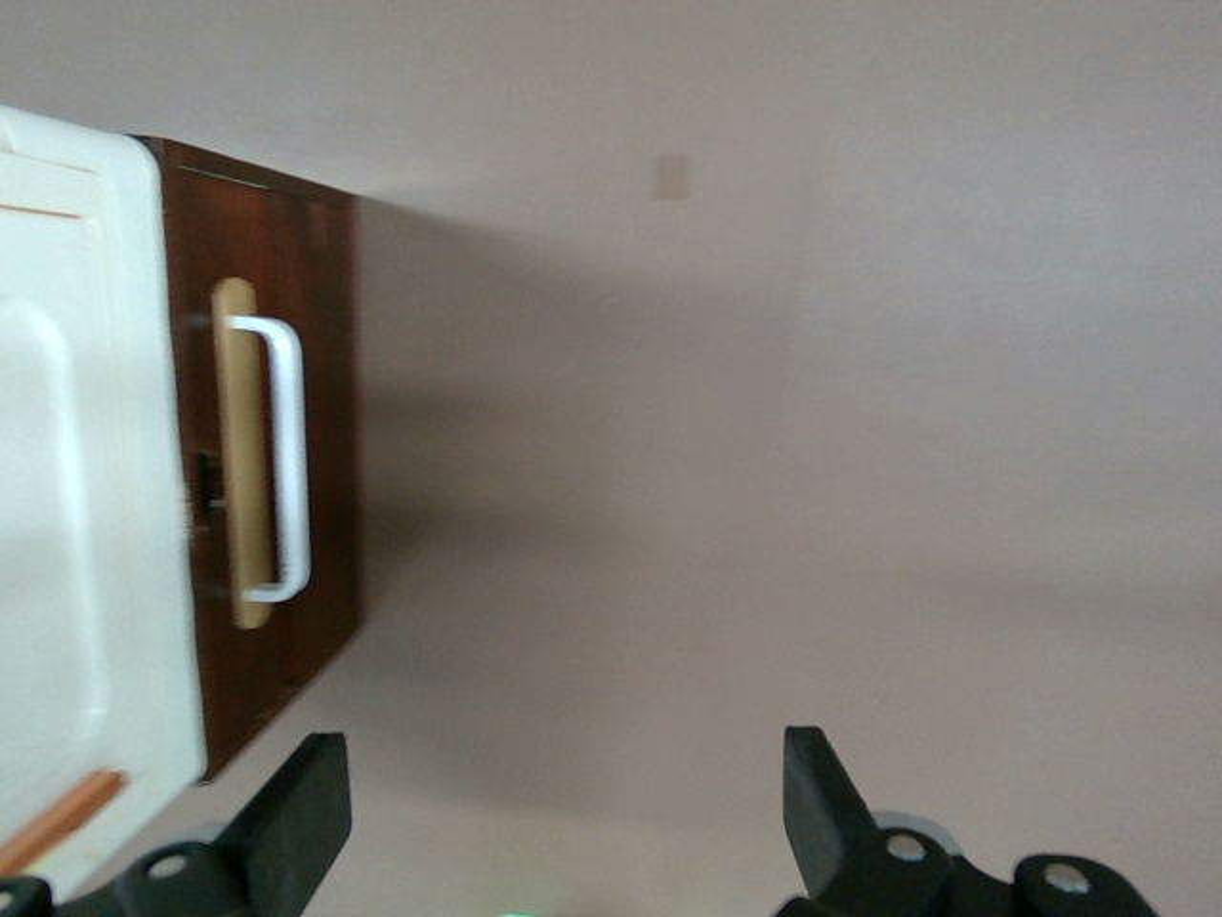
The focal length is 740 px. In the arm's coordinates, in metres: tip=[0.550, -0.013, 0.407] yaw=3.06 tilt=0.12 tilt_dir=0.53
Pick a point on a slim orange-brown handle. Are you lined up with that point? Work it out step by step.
Slim orange-brown handle: pixel (60, 822)
Where the gripper would land: (651, 411)
Offset right in the picture ≈ -0.245 m
Offset up in the picture ≈ -0.135 m
Picture right, in the arm's axes = (cos(yaw), sin(yaw)) = (cos(3.06), sin(3.06)) = (-0.997, 0.082)
Picture up, in the arm's axes = (-sin(yaw), cos(yaw)) = (-0.082, -0.997)
Move = offset right × picture right + offset up × picture up = -0.245 × (-0.997, 0.082) + (-0.135) × (-0.082, -0.997) = (0.255, 0.115) m
Target = tip + move = (0.550, -0.013) + (0.255, 0.115) = (0.805, 0.102) m
Length of the move = √(0.255² + 0.115²) = 0.280 m
Lined up (within 0.02 m)? 0.280 ≥ 0.02, so no
